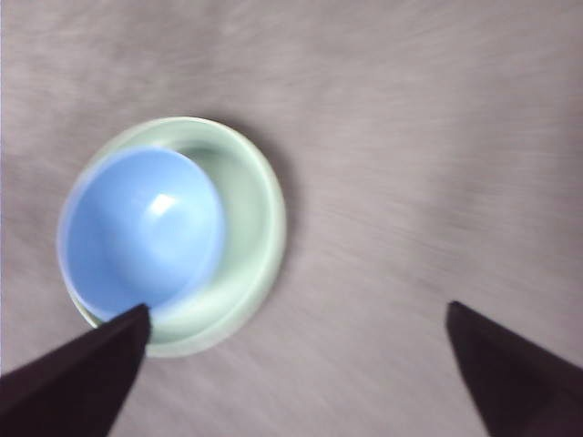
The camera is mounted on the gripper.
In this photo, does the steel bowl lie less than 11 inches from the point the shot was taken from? There isn't a steel bowl in this view.
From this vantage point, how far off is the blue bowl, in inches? It's roughly 14.0 inches from the lens.
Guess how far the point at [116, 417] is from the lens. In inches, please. Close to 4.1 inches.
